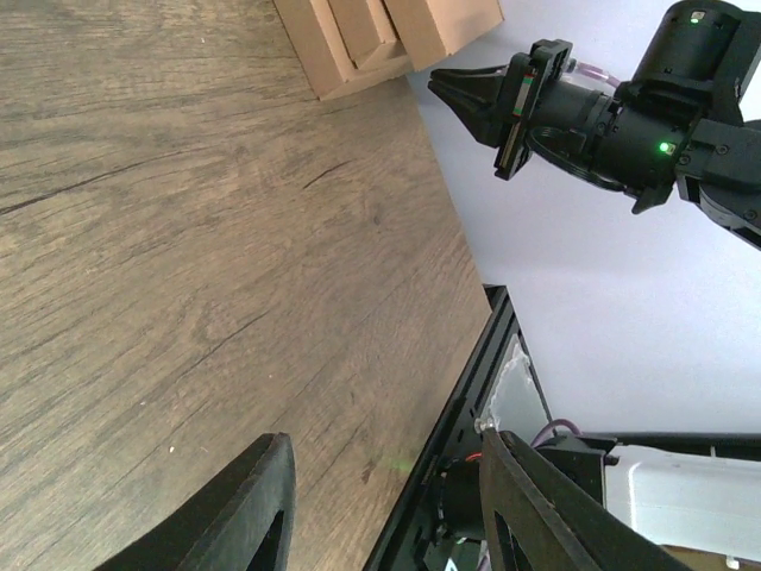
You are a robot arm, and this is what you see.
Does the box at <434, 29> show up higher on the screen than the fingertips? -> yes
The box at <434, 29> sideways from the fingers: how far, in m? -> right by 0.035
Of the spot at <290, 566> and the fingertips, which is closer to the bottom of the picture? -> the spot at <290, 566>
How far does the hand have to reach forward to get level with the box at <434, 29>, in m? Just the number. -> 0.314
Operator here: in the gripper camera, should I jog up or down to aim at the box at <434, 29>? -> up
